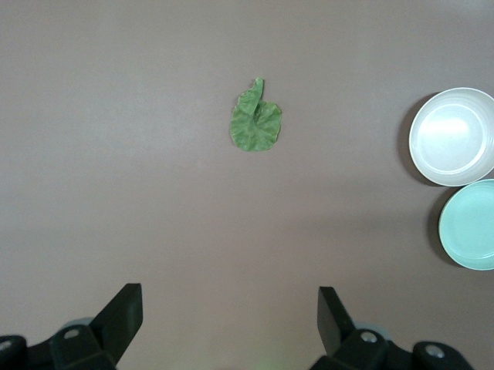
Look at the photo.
1. For someone being photographed and looking back at this camera, is the beige plate at pixel (452, 136) on their right or left?
Left.
2. If this picture were projected onto a translucent screen, which side would the beige plate at pixel (452, 136) be on for someone watching from behind it: left or right?
Left.
